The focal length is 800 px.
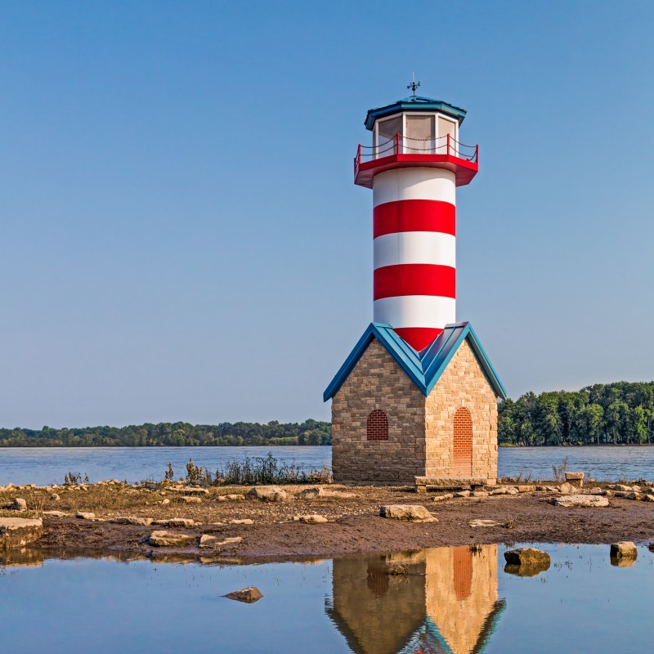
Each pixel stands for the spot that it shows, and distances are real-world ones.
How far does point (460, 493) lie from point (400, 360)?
4518 millimetres

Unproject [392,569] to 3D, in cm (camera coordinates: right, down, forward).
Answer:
(87, 322, 1068)

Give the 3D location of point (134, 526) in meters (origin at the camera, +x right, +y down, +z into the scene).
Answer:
(-3.32, 3.43, 13.84)

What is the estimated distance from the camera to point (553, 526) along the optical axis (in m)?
14.5

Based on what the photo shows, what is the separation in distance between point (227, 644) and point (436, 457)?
14783mm

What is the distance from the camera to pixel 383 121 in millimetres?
24562

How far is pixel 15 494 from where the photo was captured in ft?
65.1

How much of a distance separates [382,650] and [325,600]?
1.83 metres

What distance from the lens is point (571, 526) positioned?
1450cm

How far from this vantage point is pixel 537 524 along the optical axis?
578 inches

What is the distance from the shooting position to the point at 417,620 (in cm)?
847

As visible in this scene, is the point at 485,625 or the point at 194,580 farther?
the point at 194,580

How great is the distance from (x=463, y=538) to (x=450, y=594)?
3733 millimetres

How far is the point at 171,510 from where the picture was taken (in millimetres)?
16188

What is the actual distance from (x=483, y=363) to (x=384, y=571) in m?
13.7

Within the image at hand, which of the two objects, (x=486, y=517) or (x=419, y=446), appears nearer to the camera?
(x=486, y=517)

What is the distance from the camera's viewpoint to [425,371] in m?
22.2

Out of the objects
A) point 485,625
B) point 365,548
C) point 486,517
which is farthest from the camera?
point 486,517

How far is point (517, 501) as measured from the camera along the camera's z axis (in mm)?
18000

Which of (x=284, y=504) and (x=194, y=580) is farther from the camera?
(x=284, y=504)

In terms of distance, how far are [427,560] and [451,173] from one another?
15.3 metres

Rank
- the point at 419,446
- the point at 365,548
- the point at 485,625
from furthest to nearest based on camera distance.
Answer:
1. the point at 419,446
2. the point at 365,548
3. the point at 485,625

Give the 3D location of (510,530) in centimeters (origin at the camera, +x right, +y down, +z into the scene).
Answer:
(321, 355, 1404)
